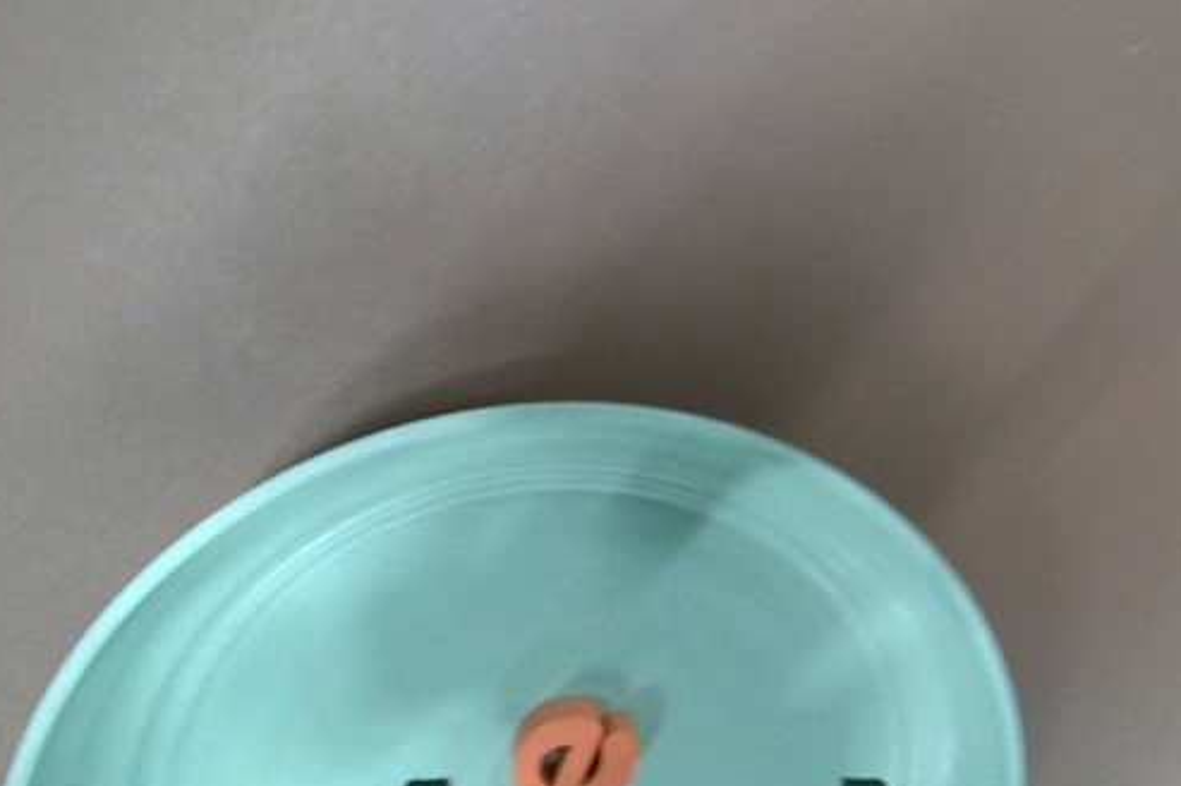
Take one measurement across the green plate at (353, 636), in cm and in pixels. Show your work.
True span ≈ 18.3 cm
Edges: (34, 717), (1016, 717)
Apparent span = 1016 - 34 = 982 px
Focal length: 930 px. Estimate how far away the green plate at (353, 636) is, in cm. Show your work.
Depth = focal length × true span / apparent span = 930 × 18.3 / 982 = 17.3 cm
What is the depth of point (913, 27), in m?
0.181
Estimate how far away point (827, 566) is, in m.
0.190
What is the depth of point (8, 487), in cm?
16.5
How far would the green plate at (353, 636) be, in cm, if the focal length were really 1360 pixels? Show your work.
Depth = focal length × true span / apparent span = 1360 × 18.3 / 982 = 25.3 cm
